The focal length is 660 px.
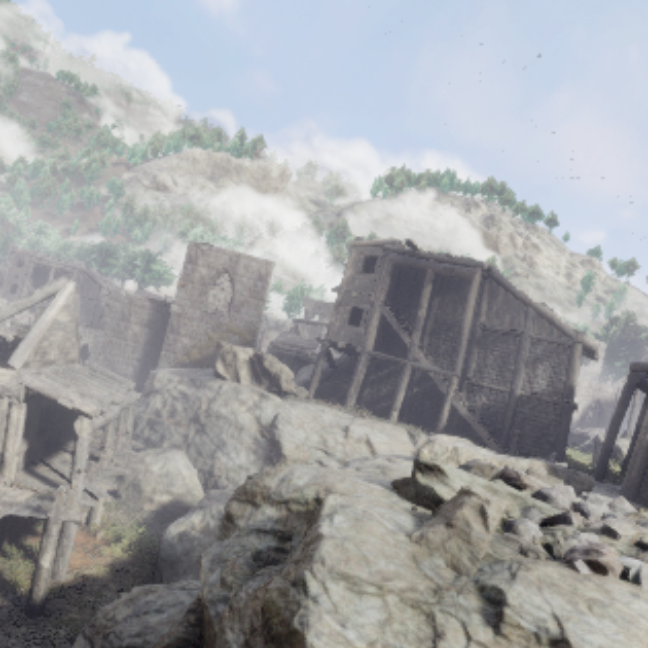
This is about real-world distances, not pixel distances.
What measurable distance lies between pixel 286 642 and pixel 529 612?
2.60m

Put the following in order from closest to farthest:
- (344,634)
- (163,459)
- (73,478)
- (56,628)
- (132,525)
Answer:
(344,634) < (56,628) < (73,478) < (132,525) < (163,459)

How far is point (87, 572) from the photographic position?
19.6 metres

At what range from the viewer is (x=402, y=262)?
3375cm

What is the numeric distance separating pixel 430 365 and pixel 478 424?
12.0ft

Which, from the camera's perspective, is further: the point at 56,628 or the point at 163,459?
the point at 163,459

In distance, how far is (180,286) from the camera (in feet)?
149

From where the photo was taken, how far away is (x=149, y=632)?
11.5 meters

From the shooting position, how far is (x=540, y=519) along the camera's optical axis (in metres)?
10.2

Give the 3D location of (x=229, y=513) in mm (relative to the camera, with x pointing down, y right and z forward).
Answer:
(2992, -1497, 10151)

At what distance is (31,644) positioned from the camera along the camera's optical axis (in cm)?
1505

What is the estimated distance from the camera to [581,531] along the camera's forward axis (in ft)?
31.8

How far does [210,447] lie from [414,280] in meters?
14.3

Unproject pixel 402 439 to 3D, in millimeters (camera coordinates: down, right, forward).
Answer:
(5355, 3495, 30004)

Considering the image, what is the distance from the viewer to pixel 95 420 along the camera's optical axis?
20.0m

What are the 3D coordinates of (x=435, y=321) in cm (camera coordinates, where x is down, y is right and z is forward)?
(2, 577, 3494)

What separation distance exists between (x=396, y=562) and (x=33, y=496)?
14.6m

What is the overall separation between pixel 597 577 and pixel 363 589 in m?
2.86

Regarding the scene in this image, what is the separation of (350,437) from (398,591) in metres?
21.7

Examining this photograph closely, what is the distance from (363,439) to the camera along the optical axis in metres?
28.9

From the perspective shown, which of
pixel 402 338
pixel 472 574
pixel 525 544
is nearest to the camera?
pixel 472 574

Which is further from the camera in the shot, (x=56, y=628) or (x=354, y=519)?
(x=56, y=628)

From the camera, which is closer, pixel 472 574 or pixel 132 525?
pixel 472 574
